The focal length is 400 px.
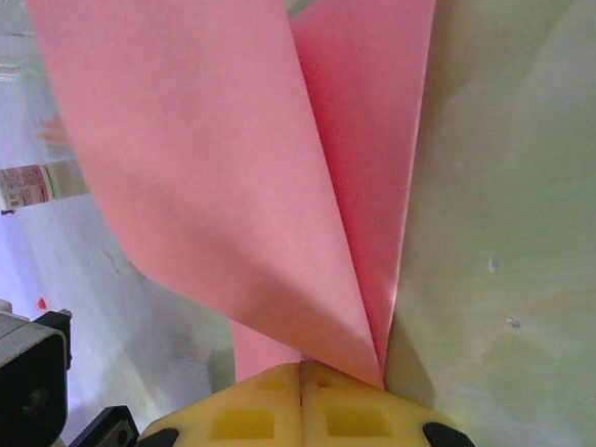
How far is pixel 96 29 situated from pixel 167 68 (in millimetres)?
16

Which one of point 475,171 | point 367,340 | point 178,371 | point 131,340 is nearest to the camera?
point 475,171

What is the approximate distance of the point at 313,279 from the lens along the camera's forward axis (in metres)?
0.074

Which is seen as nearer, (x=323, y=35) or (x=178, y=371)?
(x=323, y=35)

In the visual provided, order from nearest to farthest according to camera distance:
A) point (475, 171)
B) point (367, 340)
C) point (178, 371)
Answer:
point (475, 171)
point (367, 340)
point (178, 371)

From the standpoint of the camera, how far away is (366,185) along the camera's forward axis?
0.067m

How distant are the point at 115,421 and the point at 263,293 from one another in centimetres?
14.0

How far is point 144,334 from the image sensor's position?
0.661 ft

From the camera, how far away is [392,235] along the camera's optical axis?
66 mm

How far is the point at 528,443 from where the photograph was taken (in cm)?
5.7

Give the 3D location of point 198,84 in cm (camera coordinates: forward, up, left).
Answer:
(7.1, 2.5, 1.8)

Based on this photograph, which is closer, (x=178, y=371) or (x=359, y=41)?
(x=359, y=41)

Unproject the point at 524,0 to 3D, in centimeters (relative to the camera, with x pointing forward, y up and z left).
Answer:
(4.4, 2.4, -2.5)

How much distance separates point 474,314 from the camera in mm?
58

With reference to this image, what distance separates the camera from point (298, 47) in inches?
2.71

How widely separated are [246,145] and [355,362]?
46 millimetres

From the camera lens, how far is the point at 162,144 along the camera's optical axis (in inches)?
3.05

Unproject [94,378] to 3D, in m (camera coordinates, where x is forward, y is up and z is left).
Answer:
(0.393, -0.156, 0.204)

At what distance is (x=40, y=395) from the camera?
126 millimetres

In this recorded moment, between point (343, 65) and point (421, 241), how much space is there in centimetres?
3.0

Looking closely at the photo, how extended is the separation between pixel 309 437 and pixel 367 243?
32mm

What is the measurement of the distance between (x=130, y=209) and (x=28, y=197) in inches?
9.71
